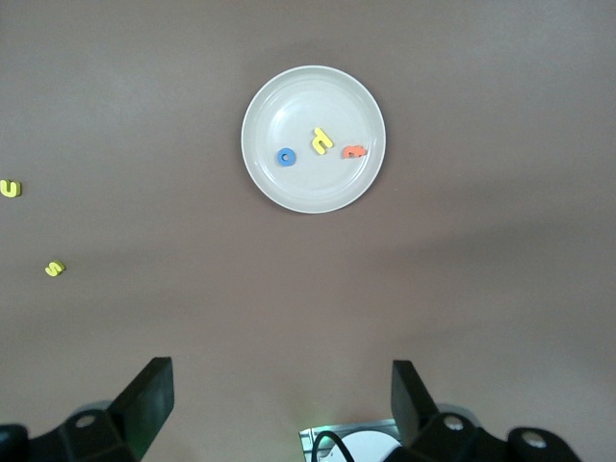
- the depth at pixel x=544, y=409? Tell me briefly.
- Maybe 0.662 meters.
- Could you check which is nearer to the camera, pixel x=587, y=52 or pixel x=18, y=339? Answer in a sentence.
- I'd say pixel x=587, y=52.
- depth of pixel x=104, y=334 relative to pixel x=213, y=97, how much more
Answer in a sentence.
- It's 0.110 meters farther away.
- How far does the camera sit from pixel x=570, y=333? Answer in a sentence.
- I'd estimate 0.617 meters.
